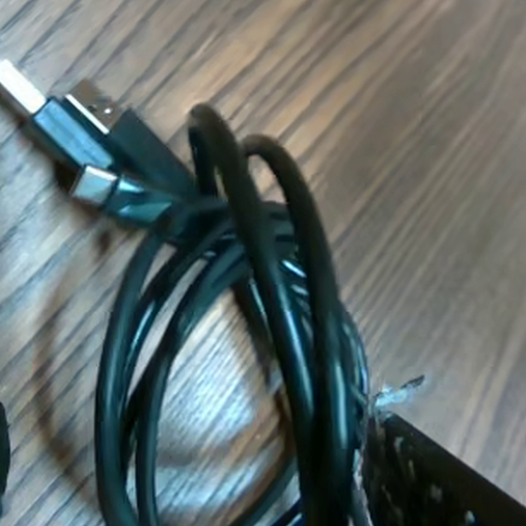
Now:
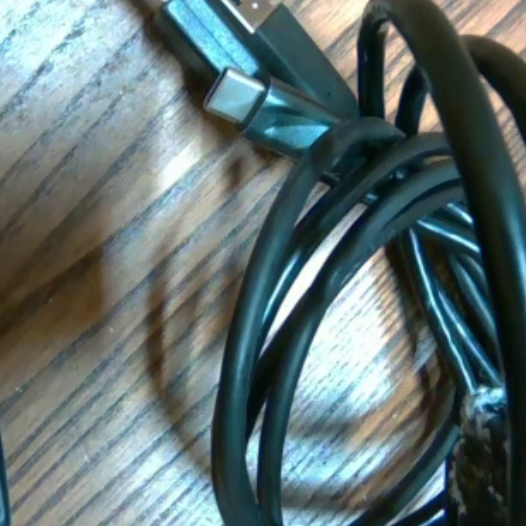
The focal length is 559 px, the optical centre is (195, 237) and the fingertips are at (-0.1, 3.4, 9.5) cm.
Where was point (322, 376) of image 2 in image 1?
[193, 408]
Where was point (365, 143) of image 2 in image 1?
[201, 214]
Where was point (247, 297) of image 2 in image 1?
[111, 345]
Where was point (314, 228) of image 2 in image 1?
[164, 284]
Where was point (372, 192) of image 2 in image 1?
[211, 251]
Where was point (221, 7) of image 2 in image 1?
[80, 115]
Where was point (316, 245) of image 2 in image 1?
[166, 297]
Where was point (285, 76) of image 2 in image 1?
[134, 166]
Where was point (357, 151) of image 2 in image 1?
[196, 221]
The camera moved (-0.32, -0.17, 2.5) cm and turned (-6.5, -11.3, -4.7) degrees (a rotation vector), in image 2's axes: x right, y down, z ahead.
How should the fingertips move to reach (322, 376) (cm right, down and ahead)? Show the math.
In image 1: (193, 408)
Lens distortion: small
With the camera's turn undone = (193, 408) rotated by (6.5, 11.3, 4.7) degrees = (292, 347)
Shift in x = 292 − 322 = -30 px
Pixels from centre = 292 − 195 = 97 px
Depth = (focal length × move right − pixels from centre × move ahead) ÷ shift = (559 × (-0.32) − 97 × 2.5) ÷ (-30) = (-178.88 − 242.5) ÷ (-30) = -421.38 ÷ (-30) = 14.0 cm
Right of the camera = (x − centre x) × depth ÷ focal length = (322 − 195) × 14.0 ÷ 559 = 3.2 cm
Down from the camera = (y − centre y) × depth ÷ focal length = (376 − 237) × 14.0 ÷ 559 = 3.5 cm
From the fingertips = (right, down, depth) − fingertips = (3.2, 3.5, 14.0) − (-0.1, 3.4, 9.5) = (3.3, 0.1, 4.5) cm
Is that point where the fingertips would close? no
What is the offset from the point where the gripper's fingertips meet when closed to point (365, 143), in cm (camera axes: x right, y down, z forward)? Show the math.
In image 1: (201, 214)
Lens distortion: small
With the camera's turn undone = (201, 214) rotated by (6.5, 11.3, 4.7) degrees = (318, 154)
Shift in x = 318 − 365 = -47 px
Pixels from centre = 318 − 195 = 123 px
Depth = (focal length × move right − pixels from centre × move ahead) ÷ shift = (559 × (-0.32) − 123 × 2.5) ÷ (-47) = (-178.88 − 307.5) ÷ (-47) = -486.38 ÷ (-47) = 10.3 cm
Right of the camera = (x − centre x) × depth ÷ focal length = (365 − 195) × 10.3 ÷ 559 = 3.1 cm
Down from the camera = (y − centre y) × depth ÷ focal length = (143 − 237) × 10.3 ÷ 559 = -1.7 cm
From the fingertips = (right, down, depth) − fingertips = (3.1, -1.7, 10.3) − (-0.1, 3.4, 9.5) = (3.2, -5.1, 0.8) cm
Is that point where the fingertips would close? no
